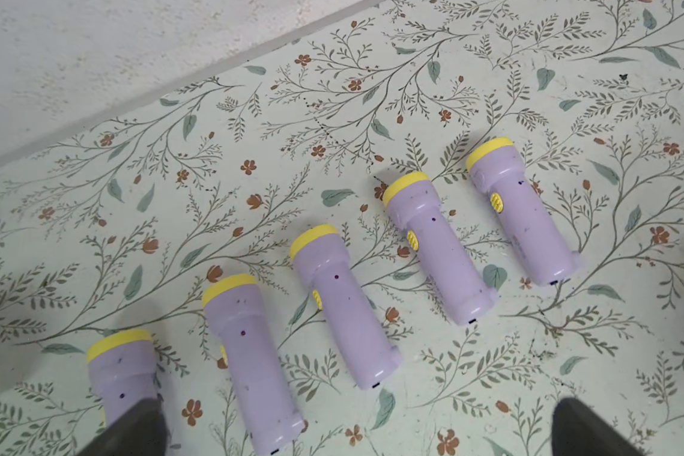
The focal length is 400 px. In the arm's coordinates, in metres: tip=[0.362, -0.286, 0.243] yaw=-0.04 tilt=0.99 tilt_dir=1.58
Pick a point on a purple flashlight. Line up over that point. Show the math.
Purple flashlight: pixel (318, 252)
Spot straight below the gripper: (394, 430)
Error right in the image ≈ -0.055 m
Error up in the image ≈ 0.117 m
Image right, in the arm's axes = (cos(yaw), sin(yaw)) = (cos(-0.04), sin(-0.04)) = (0.999, -0.040)
Image up, in the arm's axes = (-sin(yaw), cos(yaw)) = (0.040, 0.999)
Move = error right · image right + error up · image up = -0.055 · (0.999, -0.040) + 0.117 · (0.040, 0.999) = (-0.050, 0.119) m
Target = tip + move = (0.362, -0.286) + (-0.050, 0.119) = (0.312, -0.167) m
Length of the move = √((-0.050)² + 0.119²) = 0.129 m
Already lined up (within 0.02 m)? 0.129 ≥ 0.02, so no
